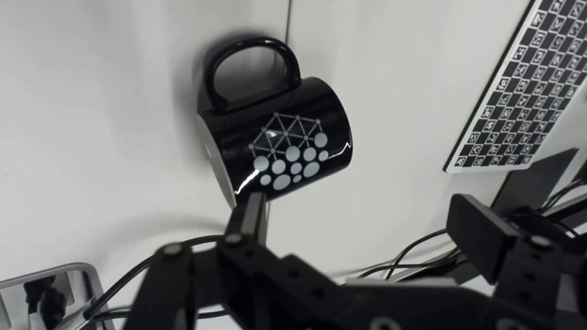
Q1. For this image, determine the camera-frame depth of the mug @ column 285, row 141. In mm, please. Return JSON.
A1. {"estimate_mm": 233}

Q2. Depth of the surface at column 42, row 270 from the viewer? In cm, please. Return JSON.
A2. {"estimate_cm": 29.1}

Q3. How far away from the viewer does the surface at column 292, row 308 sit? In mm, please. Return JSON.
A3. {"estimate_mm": 86}

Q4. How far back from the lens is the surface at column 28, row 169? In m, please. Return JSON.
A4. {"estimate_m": 0.241}

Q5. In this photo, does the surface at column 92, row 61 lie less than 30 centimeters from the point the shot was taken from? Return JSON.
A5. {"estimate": true}

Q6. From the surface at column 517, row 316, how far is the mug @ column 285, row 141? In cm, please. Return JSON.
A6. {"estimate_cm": 17.4}

